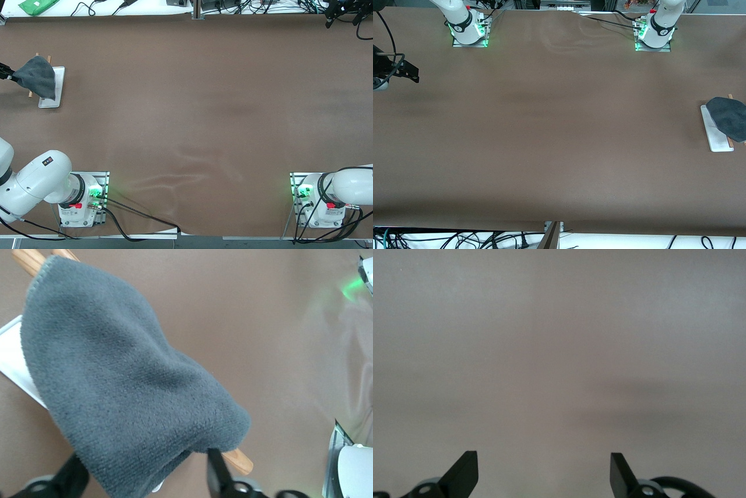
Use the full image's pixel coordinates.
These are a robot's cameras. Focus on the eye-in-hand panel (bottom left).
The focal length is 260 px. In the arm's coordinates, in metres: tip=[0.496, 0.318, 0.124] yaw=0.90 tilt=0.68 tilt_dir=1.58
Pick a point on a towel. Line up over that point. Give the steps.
Towel: at (124, 391)
Where the gripper would land: (148, 457)
Error right in the image ~ -0.030 m
Error up in the image ~ 0.036 m
Image right, in the arm's axes = (cos(yaw), sin(yaw)) = (cos(0.90), sin(0.90)) = (0.622, 0.783)
Image up, in the arm's axes = (-sin(yaw), cos(yaw)) = (-0.783, 0.622)
Move = error right * image right + error up * image up = -0.030 * (0.622, 0.783) + 0.036 * (-0.783, 0.622) = (-0.047, -0.001) m
New position = tip + move = (0.496, 0.318) + (-0.047, -0.001) = (0.449, 0.317) m
Distance to move = sqrt((-0.047)**2 + (-0.001)**2) = 0.047 m
Lined up before the move (within 0.02 m)? 0.047 >= 0.02, so no
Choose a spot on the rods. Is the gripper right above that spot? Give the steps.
Rods: at (32, 255)
Where the gripper would land: (148, 457)
Error right in the image ~ -0.084 m
Error up in the image ~ 0.121 m
Image right, in the arm's axes = (cos(yaw), sin(yaw)) = (cos(0.90), sin(0.90)) = (0.622, 0.783)
Image up, in the arm's axes = (-sin(yaw), cos(yaw)) = (-0.783, 0.622)
Move = error right * image right + error up * image up = -0.084 * (0.622, 0.783) + 0.121 * (-0.783, 0.622) = (-0.147, 0.009) m
New position = tip + move = (0.496, 0.318) + (-0.147, 0.009) = (0.349, 0.327) m
Distance to move = sqrt((-0.147)**2 + 0.009**2) = 0.147 m
Lined up (within 0.02 m)? 0.147 >= 0.02, so no
